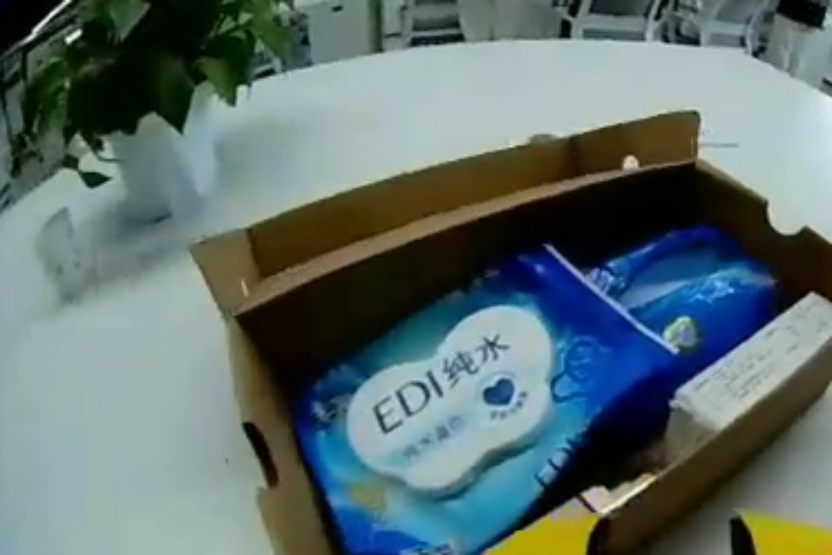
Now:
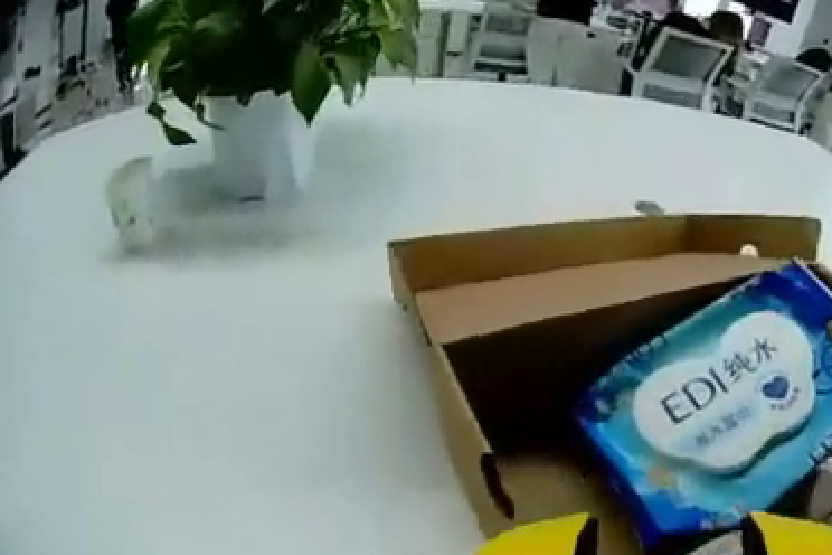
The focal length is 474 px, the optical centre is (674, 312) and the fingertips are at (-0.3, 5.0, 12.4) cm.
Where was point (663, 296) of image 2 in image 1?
[501, 214]
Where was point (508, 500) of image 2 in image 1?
[276, 468]
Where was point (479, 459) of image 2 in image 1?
[246, 428]
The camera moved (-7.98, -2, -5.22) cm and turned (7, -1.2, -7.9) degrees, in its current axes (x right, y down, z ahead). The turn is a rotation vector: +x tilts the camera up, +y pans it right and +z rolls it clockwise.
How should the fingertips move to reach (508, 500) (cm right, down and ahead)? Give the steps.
Match in image 1: (276, 468)
Lens distortion: too large to triangulate
Depth ≈ 16.1 cm
Right of the camera ≈ -6.3 cm
Down from the camera ≈ 7.1 cm
From the fingertips = (right, down, depth) - fingertips = (-6.3, 7.1, 16.1) - (-0.3, 5.0, 12.4) = (-6.0, 2.1, 3.7) cm
Between the fingers? no
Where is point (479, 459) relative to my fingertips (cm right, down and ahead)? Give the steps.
Match in image 1: (246, 428)
Lens distortion: too large to triangulate
Depth ≈ 15.8 cm
Right of the camera ≈ -7.2 cm
Down from the camera ≈ 5.4 cm
From the fingertips = (right, down, depth) - fingertips = (-7.2, 5.4, 15.8) - (-0.3, 5.0, 12.4) = (-6.9, 0.4, 3.4) cm
Between the fingers? no
